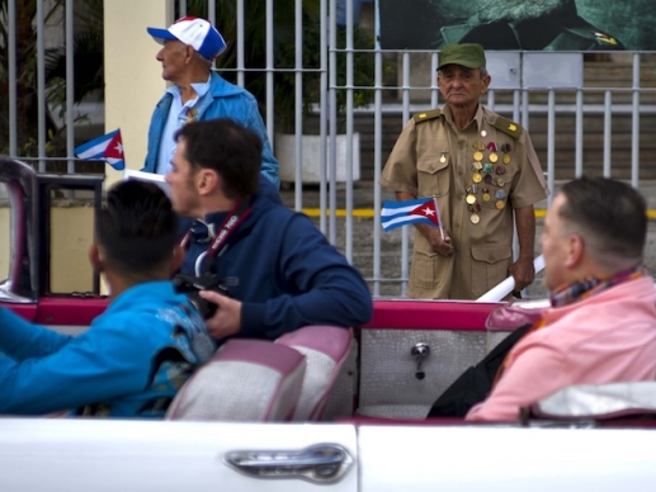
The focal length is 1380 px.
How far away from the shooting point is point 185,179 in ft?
11.9

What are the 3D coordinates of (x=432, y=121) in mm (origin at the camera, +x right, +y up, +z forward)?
(441, 530, 5866)

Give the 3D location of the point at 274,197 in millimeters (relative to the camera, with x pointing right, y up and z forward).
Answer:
(-146, 135, 3846)

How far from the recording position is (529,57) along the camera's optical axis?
279 inches

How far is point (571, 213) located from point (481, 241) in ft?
9.69

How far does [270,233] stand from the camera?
144 inches

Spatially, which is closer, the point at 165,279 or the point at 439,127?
the point at 165,279

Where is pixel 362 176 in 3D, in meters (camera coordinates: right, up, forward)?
(0.36, 0.72, 14.50)

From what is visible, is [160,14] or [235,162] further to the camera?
[160,14]

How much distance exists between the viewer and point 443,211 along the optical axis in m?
5.81

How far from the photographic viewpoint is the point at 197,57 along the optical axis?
5499 mm

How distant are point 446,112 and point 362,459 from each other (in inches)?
139

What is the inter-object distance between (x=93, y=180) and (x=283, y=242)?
725mm

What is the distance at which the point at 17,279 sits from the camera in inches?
154

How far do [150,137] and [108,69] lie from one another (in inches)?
65.2

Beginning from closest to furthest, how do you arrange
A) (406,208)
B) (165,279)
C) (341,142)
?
1. (165,279)
2. (406,208)
3. (341,142)

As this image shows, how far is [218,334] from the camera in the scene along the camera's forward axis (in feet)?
10.7

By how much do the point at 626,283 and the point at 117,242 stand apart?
3.64 feet

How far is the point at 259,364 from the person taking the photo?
2.77m

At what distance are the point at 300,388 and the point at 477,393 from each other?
595 mm

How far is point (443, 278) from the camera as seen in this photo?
5814 mm

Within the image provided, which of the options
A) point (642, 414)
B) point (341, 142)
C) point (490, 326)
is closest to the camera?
point (642, 414)

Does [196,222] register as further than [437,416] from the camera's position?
Yes
